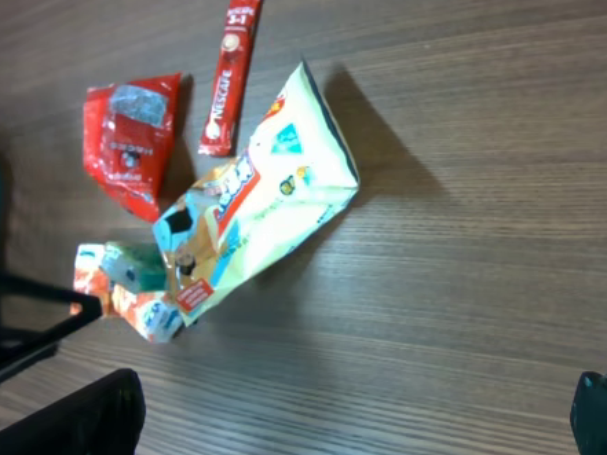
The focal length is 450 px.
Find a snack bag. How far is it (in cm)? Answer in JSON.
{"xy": [262, 201], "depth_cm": 33.8}
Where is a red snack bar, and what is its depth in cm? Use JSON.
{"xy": [229, 84], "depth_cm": 41.2}
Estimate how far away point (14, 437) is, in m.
0.064
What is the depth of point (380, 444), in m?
0.337
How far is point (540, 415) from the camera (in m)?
0.295
